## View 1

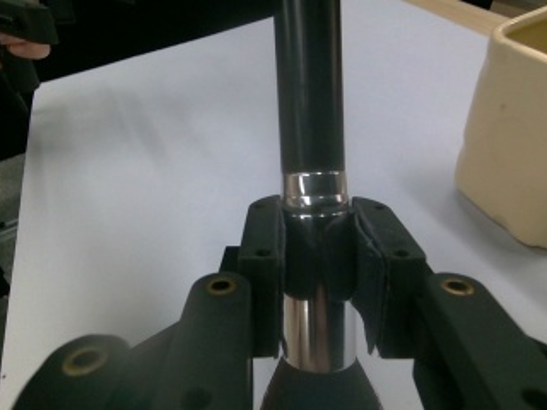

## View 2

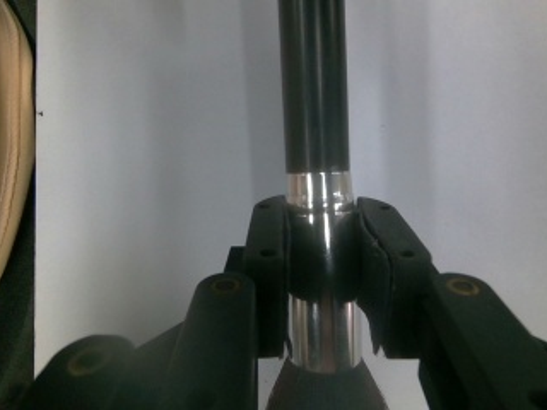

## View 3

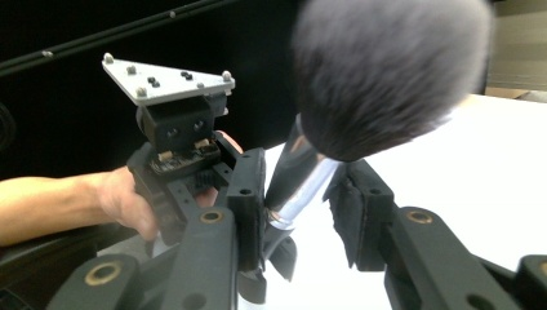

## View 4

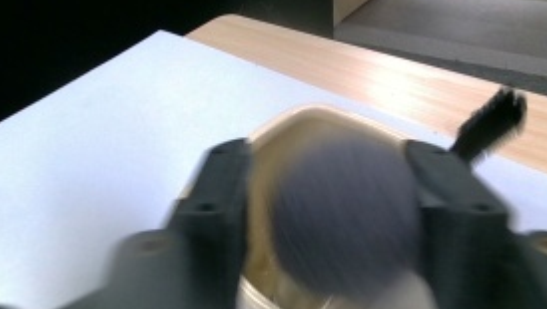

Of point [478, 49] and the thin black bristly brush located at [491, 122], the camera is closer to the thin black bristly brush located at [491, 122].
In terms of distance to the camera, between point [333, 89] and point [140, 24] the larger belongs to point [140, 24].
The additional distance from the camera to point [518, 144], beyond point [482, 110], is 18.4 centimetres.
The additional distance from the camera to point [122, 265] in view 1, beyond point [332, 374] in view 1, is 17.1 centimetres.
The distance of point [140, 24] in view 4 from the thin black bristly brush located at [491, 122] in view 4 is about 86.3 centimetres.
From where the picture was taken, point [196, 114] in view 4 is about 39.6 centimetres away.
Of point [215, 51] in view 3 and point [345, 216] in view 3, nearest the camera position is point [345, 216] in view 3.
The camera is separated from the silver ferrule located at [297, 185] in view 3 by 8.5 centimetres.
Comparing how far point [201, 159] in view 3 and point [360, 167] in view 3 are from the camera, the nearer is point [360, 167] in view 3.
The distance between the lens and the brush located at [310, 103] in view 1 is 7.8 centimetres.
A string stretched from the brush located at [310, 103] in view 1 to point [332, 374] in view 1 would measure 6.2 centimetres.
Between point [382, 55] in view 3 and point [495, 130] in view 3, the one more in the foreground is point [382, 55] in view 3.
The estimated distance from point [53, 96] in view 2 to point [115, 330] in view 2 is 10.7 centimetres.
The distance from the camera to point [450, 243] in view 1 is 22.8 centimetres.
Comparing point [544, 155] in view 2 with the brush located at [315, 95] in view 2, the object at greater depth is point [544, 155] in view 2.
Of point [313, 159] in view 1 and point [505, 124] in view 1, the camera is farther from point [505, 124] in view 1.
